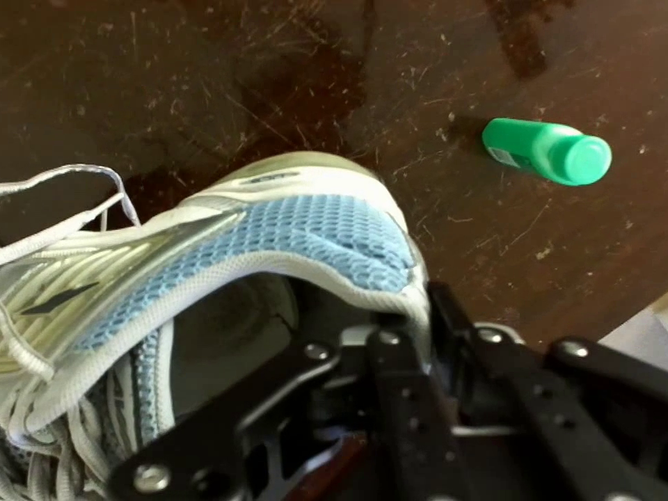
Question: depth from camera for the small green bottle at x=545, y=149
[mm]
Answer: Roughly 265mm.

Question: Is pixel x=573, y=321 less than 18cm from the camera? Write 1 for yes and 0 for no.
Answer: 0

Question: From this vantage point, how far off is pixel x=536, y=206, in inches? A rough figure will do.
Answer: Roughly 14in.

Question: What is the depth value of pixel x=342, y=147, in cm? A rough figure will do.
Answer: Roughly 32cm.

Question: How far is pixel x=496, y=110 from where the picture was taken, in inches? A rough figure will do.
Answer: Roughly 13in.

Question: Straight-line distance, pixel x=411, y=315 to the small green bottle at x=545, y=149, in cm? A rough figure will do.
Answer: Roughly 16cm.

